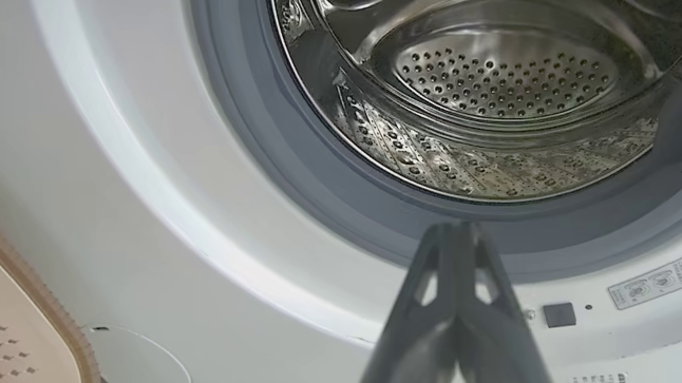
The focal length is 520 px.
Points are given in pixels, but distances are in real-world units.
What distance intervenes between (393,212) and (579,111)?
1.393 feet

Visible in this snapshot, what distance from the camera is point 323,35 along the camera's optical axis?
0.679 metres

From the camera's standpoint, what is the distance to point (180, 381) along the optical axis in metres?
0.528

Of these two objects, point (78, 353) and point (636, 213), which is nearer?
point (636, 213)

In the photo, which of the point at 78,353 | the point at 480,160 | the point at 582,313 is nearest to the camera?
the point at 582,313

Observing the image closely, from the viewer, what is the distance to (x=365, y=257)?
39.5cm

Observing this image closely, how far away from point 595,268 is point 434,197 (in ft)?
0.460

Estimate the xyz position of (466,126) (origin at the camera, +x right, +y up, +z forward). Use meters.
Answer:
(0.173, 0.092, 0.720)

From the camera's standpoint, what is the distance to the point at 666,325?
1.092 ft

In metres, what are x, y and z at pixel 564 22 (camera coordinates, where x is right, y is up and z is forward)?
(0.274, 0.213, 0.613)

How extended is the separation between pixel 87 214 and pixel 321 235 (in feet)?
0.550

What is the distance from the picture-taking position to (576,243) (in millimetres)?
331

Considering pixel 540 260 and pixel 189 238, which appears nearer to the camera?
pixel 540 260

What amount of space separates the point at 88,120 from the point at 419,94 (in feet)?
1.501

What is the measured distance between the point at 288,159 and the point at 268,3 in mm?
117

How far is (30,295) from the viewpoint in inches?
16.13

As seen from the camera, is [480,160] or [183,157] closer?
[183,157]

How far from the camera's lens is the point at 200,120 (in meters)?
0.368

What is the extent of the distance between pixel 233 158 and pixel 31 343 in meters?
0.204

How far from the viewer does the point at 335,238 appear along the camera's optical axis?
39.4 centimetres

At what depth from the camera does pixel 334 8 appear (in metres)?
0.705

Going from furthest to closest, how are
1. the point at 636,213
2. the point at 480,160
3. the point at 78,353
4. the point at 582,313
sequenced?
the point at 480,160, the point at 78,353, the point at 582,313, the point at 636,213

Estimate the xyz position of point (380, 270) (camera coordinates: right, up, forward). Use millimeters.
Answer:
(29, -60, 396)
